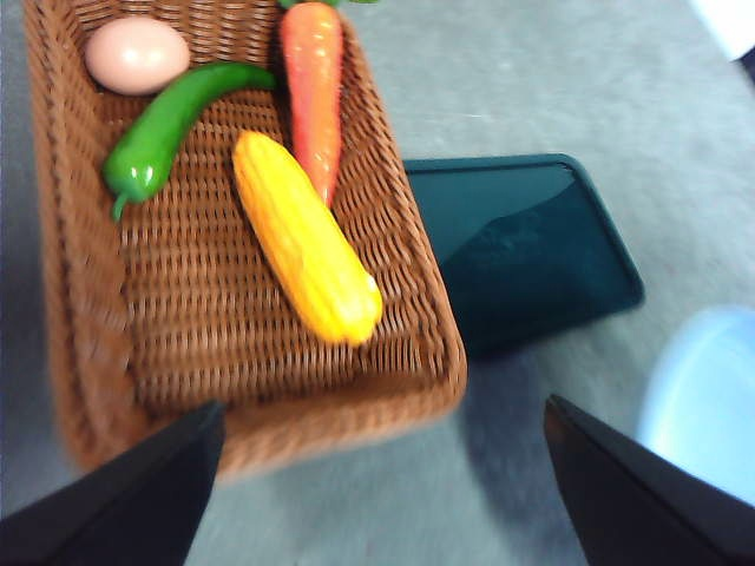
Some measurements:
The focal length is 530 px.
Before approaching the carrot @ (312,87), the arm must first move 4.8 cm left and 6.8 cm up.
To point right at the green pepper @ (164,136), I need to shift 12.5 cm left and 4.3 cm up.
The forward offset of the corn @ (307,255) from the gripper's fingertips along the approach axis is 17.7 cm.
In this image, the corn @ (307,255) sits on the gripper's left.
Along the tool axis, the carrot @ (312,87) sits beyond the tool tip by 25.7 cm.
